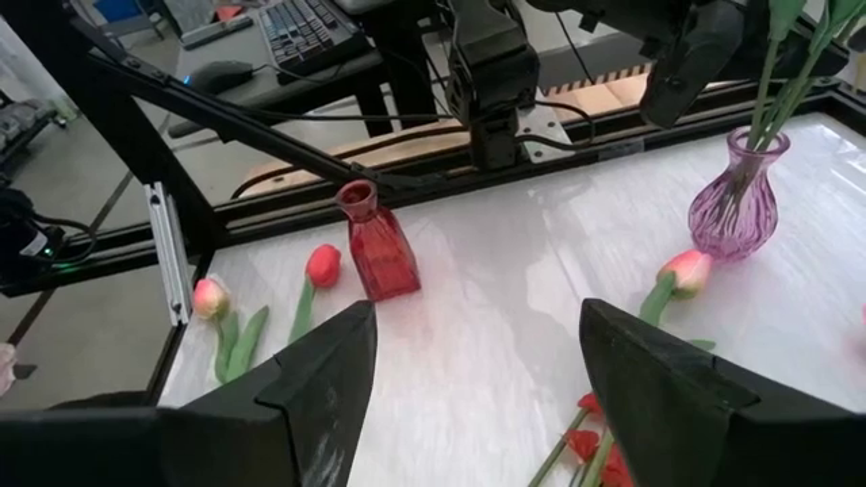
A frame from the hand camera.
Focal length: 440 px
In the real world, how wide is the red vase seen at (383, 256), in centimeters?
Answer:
4.9 cm
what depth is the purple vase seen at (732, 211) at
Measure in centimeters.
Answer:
33.6 cm
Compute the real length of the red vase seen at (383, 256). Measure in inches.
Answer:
4.5 in
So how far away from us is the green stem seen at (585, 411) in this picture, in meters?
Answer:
0.309 m
